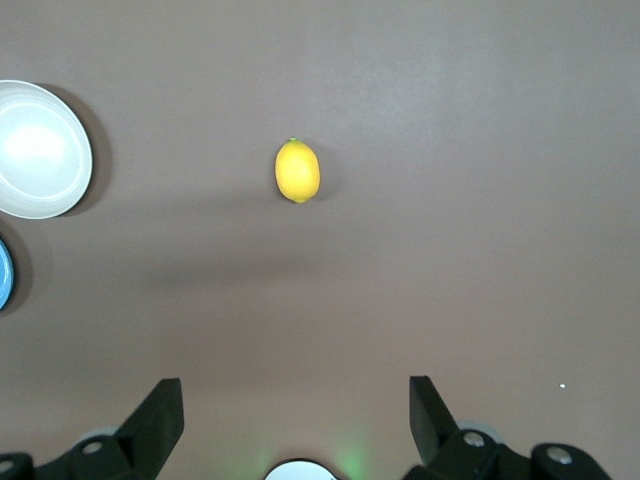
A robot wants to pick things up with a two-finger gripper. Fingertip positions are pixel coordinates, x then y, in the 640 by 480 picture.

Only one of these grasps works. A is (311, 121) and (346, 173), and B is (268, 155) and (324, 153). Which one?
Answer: B

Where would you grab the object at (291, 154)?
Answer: [[270, 170], [326, 170]]

